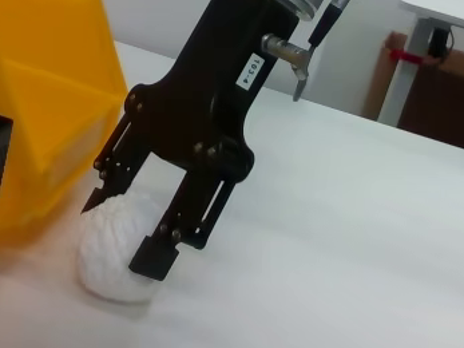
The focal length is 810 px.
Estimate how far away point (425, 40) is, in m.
2.194
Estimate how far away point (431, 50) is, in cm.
230.2
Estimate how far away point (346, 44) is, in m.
2.844
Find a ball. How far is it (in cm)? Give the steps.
Location: (114, 269)
Edges: (117, 197), (119, 302)
Span in pixels = √((119 − 117)² + (302 − 197)²) = 105 px
True span ≈ 5.3 cm
Depth = focal length × true span / span in pixels = 810 × 5.3 / 105 = 40.9 cm
